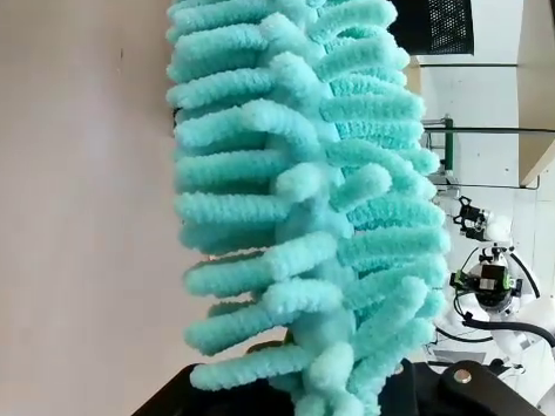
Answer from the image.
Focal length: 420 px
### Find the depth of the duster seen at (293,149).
3.8 inches

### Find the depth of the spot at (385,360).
3.6 inches

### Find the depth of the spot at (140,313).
14.4 inches

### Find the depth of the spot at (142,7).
13.9 inches

